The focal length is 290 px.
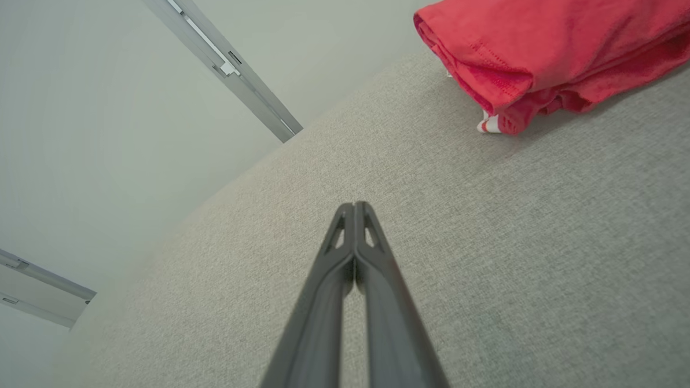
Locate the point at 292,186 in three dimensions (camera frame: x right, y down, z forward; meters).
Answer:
(-0.061, -0.009, 0.332)

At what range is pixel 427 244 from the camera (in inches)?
7.41

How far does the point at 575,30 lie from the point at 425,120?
0.413ft

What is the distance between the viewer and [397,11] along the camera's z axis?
0.640m

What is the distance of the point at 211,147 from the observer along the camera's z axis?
77.5 cm

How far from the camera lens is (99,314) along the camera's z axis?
47.7cm

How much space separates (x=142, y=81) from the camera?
2.116ft

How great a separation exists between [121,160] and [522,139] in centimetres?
92.5

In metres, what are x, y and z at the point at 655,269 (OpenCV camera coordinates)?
(0.137, 0.034, 0.121)

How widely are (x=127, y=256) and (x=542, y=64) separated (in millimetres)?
1232

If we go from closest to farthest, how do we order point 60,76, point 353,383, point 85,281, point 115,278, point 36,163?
point 353,383, point 115,278, point 60,76, point 36,163, point 85,281

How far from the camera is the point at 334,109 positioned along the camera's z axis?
43.0 cm

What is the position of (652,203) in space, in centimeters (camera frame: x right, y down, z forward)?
(15.0, 0.5, 13.3)

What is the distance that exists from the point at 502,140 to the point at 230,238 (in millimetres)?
300

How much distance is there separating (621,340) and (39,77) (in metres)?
1.008

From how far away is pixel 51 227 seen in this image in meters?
0.862

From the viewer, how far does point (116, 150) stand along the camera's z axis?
0.740 meters

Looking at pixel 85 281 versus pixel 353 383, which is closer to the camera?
pixel 353 383

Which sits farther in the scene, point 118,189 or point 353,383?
point 118,189

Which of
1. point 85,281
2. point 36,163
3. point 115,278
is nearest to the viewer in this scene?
point 115,278

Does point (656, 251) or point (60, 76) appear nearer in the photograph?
point (656, 251)

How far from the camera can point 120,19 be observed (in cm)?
56.6

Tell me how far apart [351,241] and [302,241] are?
0.180m
